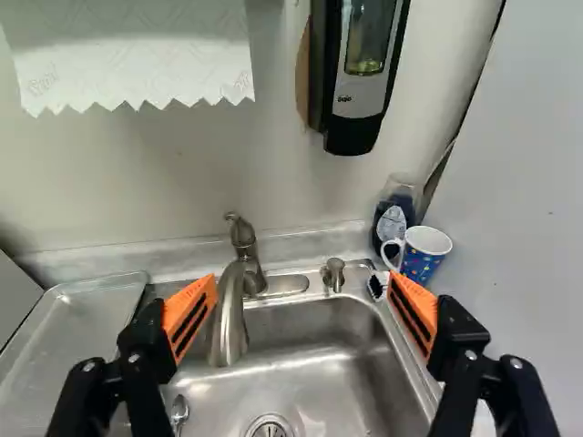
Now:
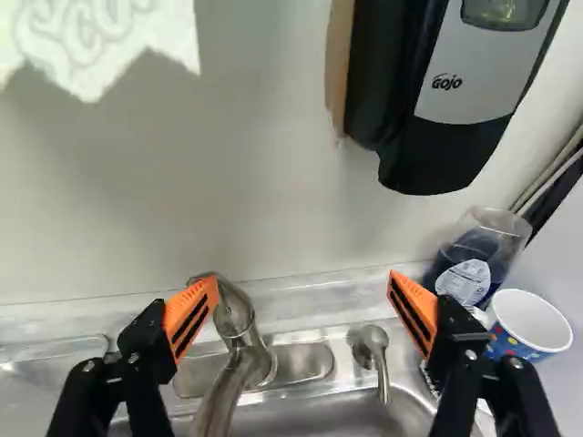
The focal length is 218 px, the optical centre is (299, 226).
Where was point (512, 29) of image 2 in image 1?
[369, 74]
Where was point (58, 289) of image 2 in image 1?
[115, 234]
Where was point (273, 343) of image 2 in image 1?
[268, 275]
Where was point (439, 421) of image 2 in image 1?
on the gripper
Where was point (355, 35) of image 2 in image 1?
[308, 73]
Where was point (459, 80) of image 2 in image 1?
[350, 97]
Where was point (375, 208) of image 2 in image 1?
[333, 175]
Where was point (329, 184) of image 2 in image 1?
[301, 157]
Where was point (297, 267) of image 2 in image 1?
[283, 220]
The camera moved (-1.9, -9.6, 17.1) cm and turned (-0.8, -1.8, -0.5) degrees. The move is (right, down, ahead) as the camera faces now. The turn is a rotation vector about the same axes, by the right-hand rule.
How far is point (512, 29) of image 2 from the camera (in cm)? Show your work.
Same point in image 1: (369, 74)
Lens distortion: too large to triangulate
Depth by eye ~ 12.1 cm
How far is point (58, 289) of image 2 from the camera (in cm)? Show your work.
Same point in image 1: (115, 234)
Lens distortion: too large to triangulate
Depth by eye ~ 34.6 cm
